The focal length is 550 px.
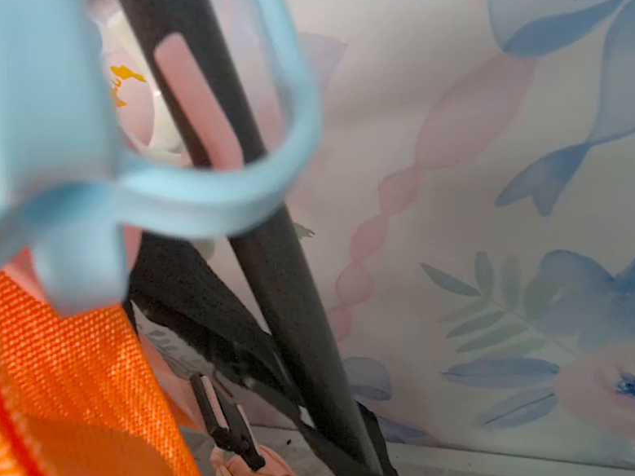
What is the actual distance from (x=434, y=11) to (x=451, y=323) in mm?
245

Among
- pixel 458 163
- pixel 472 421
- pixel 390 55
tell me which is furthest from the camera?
pixel 472 421

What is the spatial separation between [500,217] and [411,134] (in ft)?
0.276

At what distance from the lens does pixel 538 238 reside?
41.8cm

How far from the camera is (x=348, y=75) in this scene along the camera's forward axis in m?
0.364

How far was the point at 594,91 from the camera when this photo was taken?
34.7 cm

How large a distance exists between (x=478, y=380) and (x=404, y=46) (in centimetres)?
29.7

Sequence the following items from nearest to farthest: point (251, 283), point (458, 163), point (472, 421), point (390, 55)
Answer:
point (251, 283) < point (390, 55) < point (458, 163) < point (472, 421)

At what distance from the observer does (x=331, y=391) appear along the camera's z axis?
0.537 ft

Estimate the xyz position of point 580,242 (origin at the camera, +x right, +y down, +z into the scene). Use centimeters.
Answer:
(16.5, 0.3, 41.4)

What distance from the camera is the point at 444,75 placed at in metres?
0.355

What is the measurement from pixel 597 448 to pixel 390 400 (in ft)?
0.561

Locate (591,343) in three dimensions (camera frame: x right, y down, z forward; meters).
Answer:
(0.194, 0.073, 0.469)

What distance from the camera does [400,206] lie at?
1.387ft

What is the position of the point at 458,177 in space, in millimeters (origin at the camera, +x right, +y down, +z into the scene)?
(87, -38, 399)

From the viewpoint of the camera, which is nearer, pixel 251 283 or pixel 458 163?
pixel 251 283

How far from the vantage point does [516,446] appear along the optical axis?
0.571 metres

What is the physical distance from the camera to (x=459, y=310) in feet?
1.568

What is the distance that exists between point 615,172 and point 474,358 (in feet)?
0.628

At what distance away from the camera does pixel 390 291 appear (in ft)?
1.574

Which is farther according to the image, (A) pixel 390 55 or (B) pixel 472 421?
(B) pixel 472 421

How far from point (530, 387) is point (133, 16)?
493 mm
